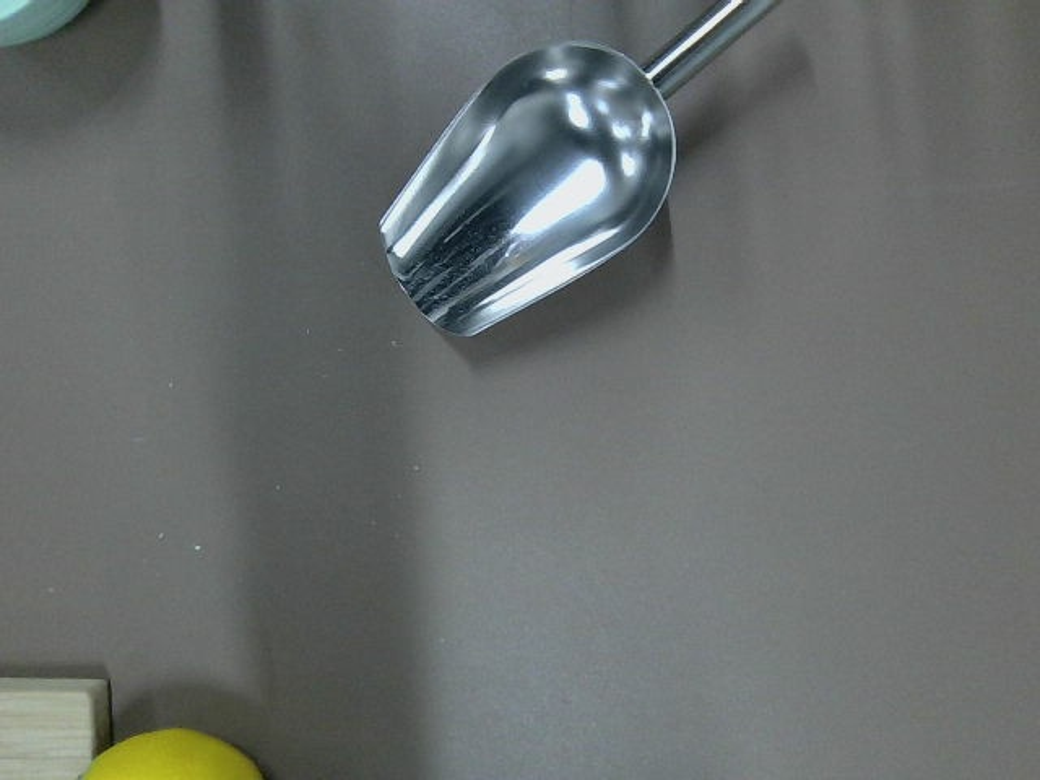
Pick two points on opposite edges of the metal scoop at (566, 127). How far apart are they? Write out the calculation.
Actual span ≈ 9.4 cm
Edges: (502, 69), (659, 212)
Span in the image = √((659 - 502)² + (212 - 69)²) = 212 px
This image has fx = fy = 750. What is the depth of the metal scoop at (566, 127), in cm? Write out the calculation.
Depth = focal length · actual span / span in the image = 750 · 9.4 / 212 = 33.3 cm
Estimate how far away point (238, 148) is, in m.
0.377
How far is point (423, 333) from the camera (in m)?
0.374
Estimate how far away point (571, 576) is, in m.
0.372
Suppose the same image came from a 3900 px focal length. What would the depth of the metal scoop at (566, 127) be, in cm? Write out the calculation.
Depth = focal length · actual span / span in the image = 3900 · 9.4 / 212 = 172.9 cm
